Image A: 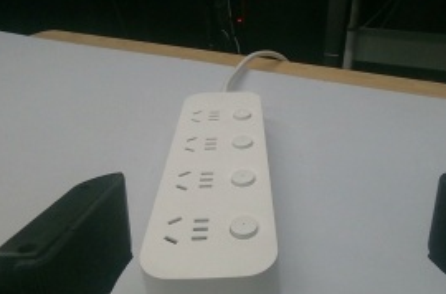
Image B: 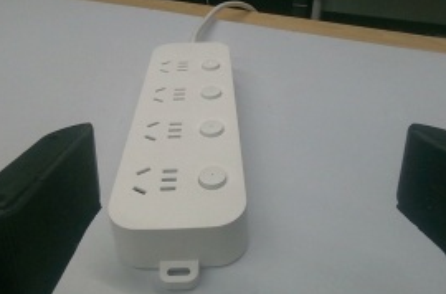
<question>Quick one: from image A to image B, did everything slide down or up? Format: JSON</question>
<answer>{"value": "up"}</answer>
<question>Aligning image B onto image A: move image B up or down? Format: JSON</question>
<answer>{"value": "down"}</answer>
